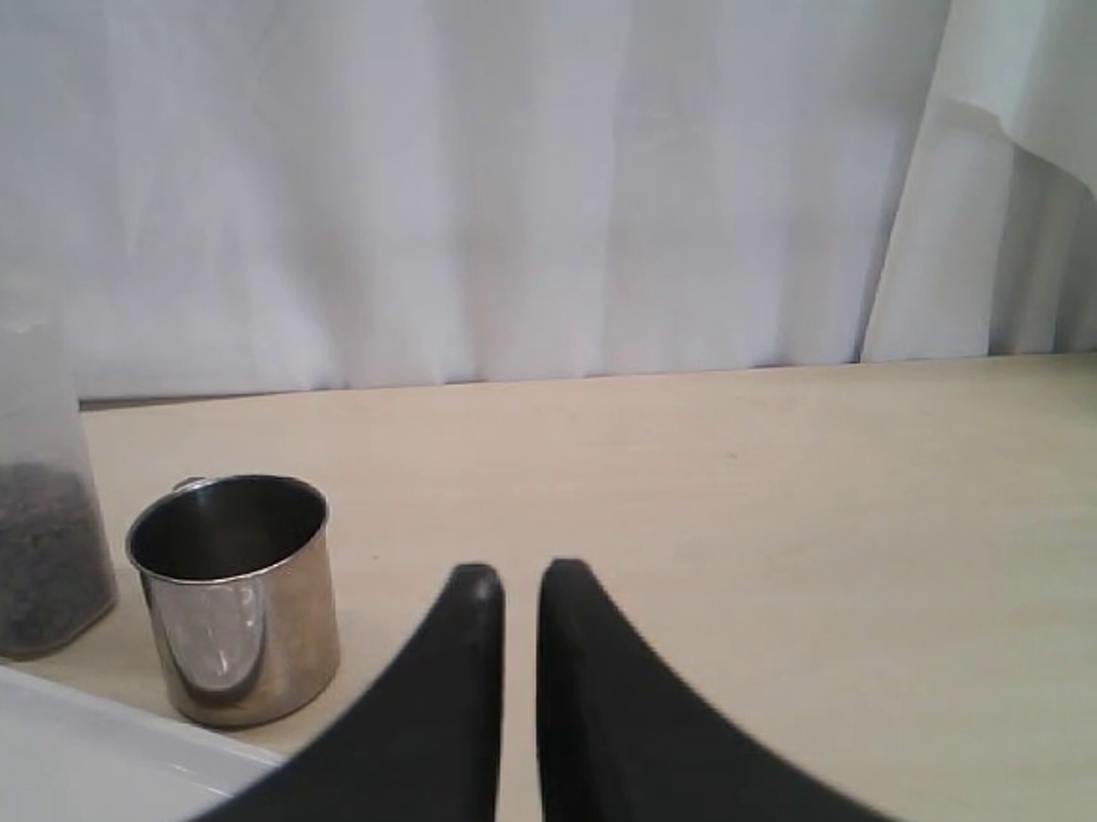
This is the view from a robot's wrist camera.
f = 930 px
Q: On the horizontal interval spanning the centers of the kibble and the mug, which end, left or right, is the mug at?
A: right
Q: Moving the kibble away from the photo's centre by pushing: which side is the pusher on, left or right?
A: right
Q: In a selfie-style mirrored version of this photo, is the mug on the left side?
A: no
